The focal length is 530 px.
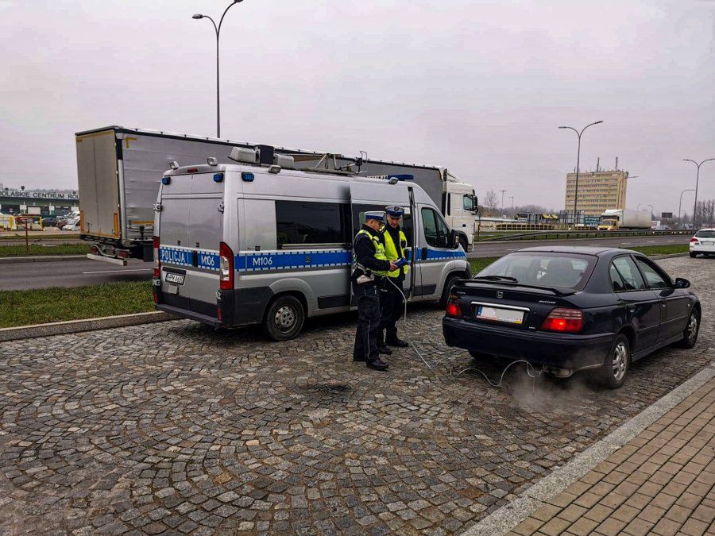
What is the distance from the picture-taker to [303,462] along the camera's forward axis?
146 inches

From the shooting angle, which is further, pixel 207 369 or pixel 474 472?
pixel 207 369

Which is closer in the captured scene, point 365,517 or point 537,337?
point 365,517

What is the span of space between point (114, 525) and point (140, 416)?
162 centimetres

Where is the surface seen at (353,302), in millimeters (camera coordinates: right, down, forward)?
(-54, 532, 8039)

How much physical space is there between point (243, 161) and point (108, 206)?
692 cm

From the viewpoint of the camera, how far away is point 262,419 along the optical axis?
4.45 meters

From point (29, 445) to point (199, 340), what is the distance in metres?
3.31

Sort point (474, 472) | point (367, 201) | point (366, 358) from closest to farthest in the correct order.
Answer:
point (474, 472), point (366, 358), point (367, 201)

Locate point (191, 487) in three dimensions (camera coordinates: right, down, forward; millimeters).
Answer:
(-1056, 1397, 3352)

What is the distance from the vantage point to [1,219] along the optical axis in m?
55.5

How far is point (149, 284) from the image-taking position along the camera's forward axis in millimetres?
11836

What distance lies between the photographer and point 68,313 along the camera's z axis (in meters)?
8.09

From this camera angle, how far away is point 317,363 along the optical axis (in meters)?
6.18

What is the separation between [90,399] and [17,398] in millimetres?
675

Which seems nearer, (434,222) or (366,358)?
(366,358)

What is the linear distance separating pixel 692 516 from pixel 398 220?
4.53 metres

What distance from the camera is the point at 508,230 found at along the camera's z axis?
58094 millimetres

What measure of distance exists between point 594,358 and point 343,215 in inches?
162

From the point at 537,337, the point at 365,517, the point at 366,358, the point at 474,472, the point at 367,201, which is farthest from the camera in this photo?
the point at 367,201

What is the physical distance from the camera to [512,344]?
518cm

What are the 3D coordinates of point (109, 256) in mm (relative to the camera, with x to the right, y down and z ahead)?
(-6361, -305, 13531)

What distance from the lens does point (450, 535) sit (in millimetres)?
2918
